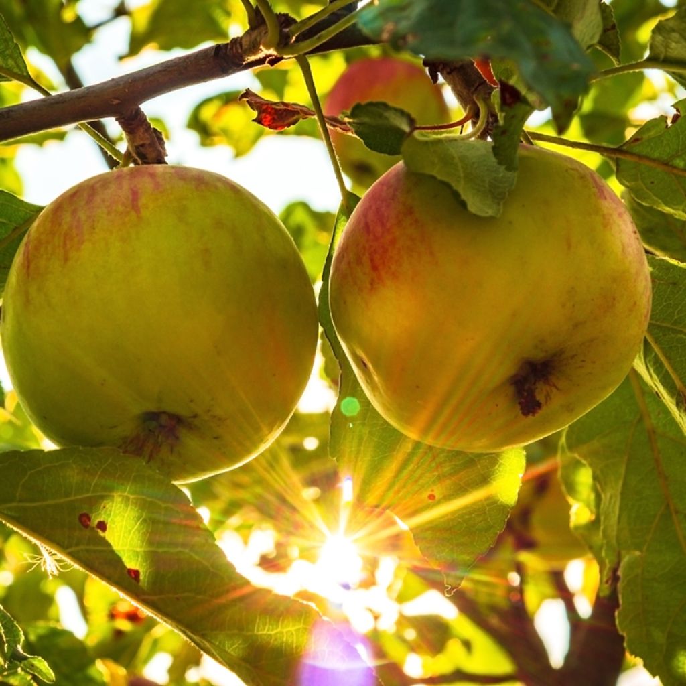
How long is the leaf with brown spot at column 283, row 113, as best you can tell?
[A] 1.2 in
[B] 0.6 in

[A]

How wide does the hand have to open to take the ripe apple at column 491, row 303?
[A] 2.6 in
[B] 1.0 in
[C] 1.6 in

[A]

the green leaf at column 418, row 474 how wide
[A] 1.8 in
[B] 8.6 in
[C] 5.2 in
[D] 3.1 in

[A]

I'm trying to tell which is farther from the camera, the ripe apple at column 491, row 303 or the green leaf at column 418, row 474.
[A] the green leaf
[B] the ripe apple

[A]

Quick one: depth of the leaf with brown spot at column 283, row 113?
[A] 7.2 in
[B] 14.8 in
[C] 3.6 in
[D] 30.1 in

[B]

